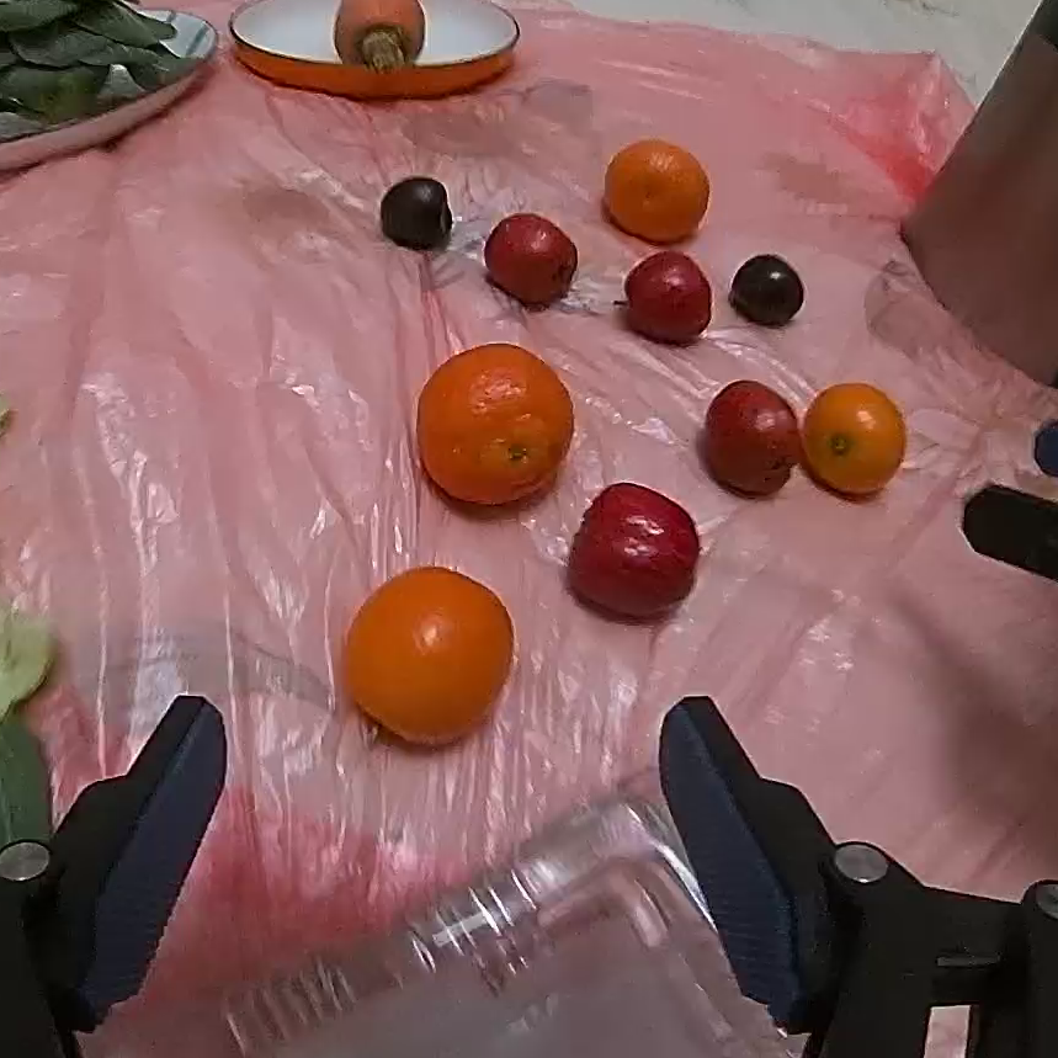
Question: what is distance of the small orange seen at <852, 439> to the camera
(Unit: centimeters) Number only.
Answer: 21.3

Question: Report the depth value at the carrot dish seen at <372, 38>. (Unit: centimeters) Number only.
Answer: 32.3

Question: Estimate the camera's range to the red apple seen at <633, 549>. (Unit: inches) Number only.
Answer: 7.3

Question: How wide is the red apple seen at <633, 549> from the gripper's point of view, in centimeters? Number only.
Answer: 3.4

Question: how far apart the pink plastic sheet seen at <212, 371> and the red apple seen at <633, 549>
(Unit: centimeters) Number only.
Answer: 13.3

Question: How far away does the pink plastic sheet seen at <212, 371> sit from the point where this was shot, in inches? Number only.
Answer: 8.7

